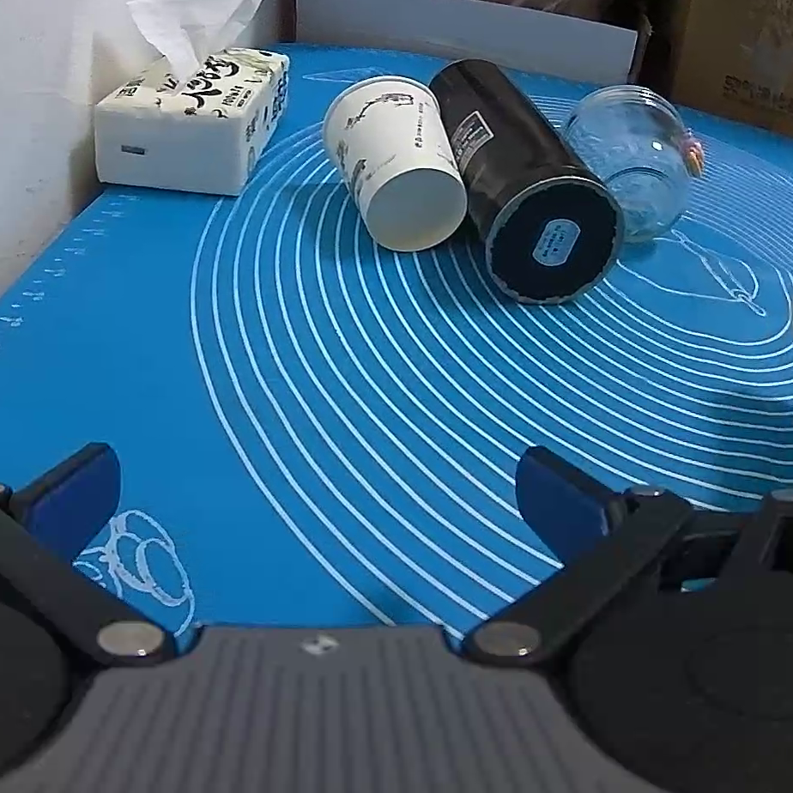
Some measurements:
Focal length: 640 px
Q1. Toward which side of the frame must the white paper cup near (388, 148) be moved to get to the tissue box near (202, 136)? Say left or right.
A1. left

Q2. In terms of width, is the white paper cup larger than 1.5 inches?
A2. yes

